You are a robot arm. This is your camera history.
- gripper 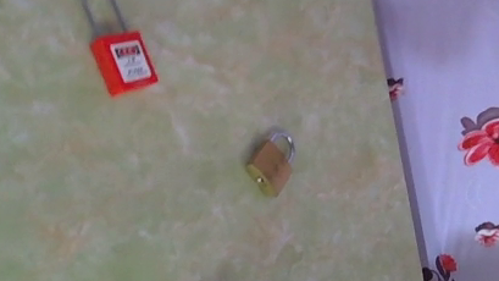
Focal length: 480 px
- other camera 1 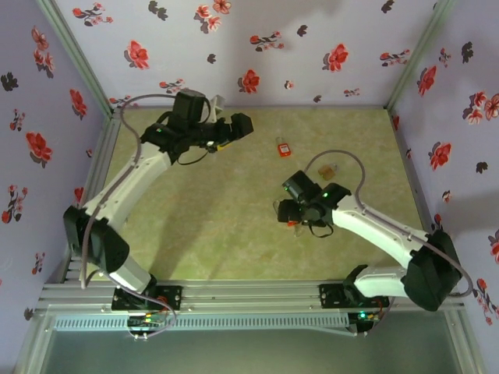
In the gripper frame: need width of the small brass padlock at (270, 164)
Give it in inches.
Approx. 1.9 inches.
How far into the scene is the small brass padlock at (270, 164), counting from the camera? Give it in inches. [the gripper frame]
Approx. 19.6 inches.
